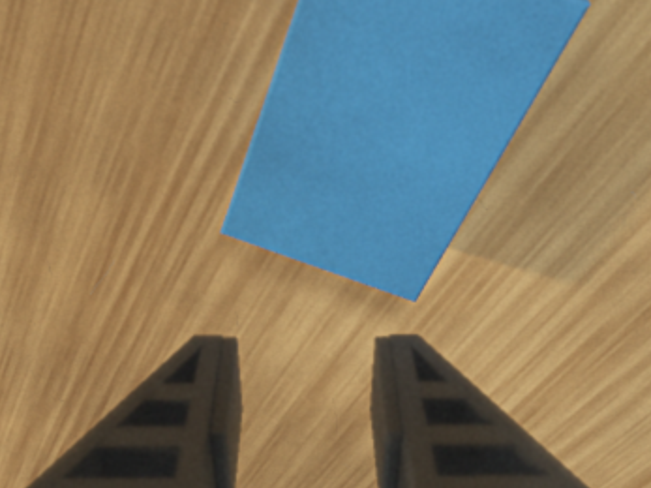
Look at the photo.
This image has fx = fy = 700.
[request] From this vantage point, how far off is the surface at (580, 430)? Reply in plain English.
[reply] The distance between the lens and the surface at (580, 430) is 23.6 centimetres.
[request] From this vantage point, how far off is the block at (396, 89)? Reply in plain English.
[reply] The distance between the lens and the block at (396, 89) is 14.1 centimetres.
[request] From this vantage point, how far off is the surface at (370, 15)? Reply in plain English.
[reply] The distance between the lens and the surface at (370, 15) is 13.2 centimetres.
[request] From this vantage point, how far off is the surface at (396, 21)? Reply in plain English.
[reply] The distance between the lens and the surface at (396, 21) is 13.2 centimetres.
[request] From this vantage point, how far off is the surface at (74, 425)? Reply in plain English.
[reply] The distance between the lens and the surface at (74, 425) is 26.9 centimetres.
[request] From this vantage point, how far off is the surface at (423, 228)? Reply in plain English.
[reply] The distance between the lens and the surface at (423, 228) is 16.1 centimetres.
